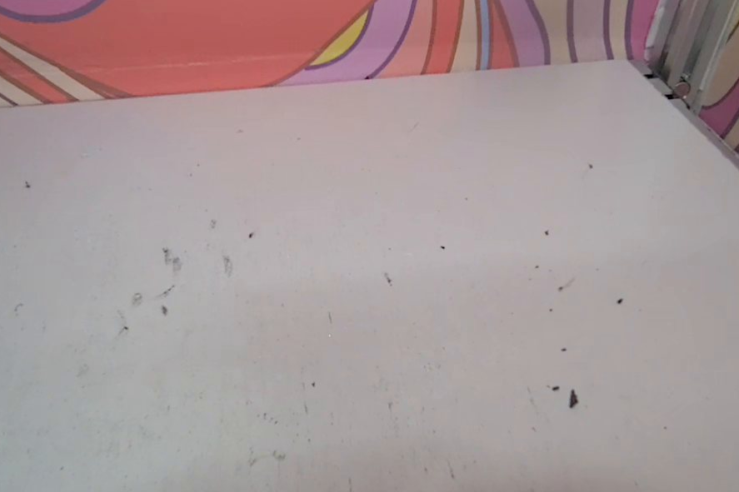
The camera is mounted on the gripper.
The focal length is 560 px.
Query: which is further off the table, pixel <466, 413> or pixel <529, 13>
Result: pixel <529, 13>
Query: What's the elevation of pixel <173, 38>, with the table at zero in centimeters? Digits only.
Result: 1.9
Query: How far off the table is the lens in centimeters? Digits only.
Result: 17.6
